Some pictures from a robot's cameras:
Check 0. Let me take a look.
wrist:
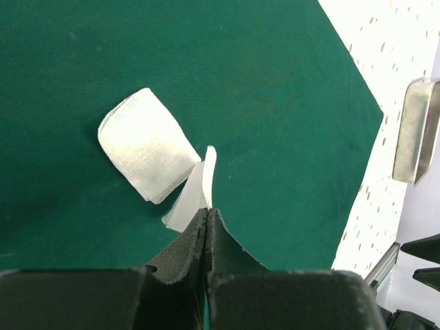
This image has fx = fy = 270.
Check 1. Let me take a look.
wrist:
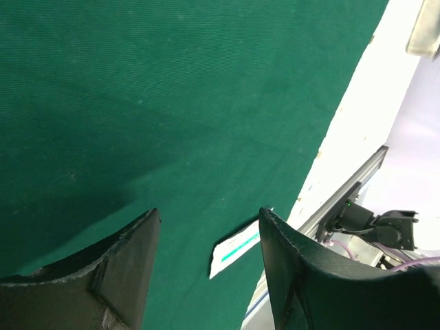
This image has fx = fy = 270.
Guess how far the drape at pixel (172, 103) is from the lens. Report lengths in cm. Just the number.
14.9

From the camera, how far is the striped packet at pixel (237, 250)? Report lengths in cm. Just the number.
28.6

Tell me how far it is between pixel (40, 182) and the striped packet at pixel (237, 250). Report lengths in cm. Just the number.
21.1

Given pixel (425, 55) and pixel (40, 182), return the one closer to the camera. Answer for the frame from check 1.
pixel (40, 182)

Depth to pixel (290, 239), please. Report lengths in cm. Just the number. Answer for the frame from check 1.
9.7

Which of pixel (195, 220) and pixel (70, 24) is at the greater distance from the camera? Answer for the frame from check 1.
pixel (195, 220)

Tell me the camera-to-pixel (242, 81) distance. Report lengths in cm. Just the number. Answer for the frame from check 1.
18.4

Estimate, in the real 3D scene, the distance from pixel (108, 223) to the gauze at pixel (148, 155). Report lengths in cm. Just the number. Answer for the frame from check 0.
5.0

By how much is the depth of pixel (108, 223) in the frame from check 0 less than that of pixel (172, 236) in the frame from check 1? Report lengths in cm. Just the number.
2.8

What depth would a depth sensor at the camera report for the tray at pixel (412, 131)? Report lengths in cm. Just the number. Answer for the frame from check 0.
57.7

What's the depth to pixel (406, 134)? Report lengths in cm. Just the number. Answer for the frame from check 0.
58.7

